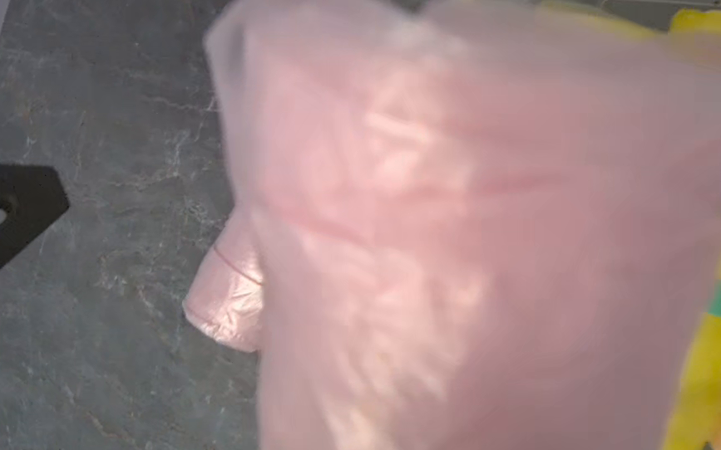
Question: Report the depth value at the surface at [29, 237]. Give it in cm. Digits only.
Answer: 17.9

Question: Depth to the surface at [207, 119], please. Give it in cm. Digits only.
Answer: 32.8

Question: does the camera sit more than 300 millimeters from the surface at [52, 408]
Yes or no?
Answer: Yes.

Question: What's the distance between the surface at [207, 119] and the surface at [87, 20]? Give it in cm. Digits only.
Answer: 13.1

